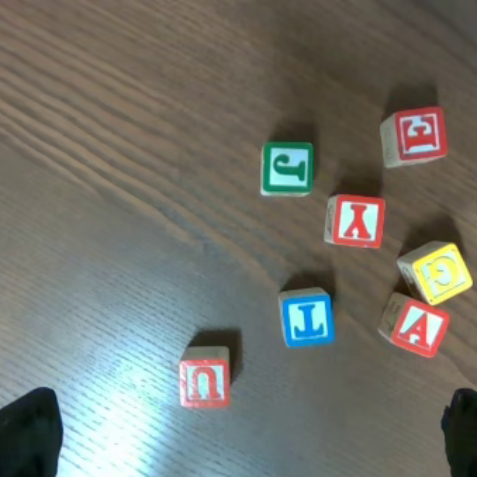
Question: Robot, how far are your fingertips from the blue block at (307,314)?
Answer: About 0.190 metres

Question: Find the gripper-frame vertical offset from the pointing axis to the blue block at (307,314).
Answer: 0.085 metres down

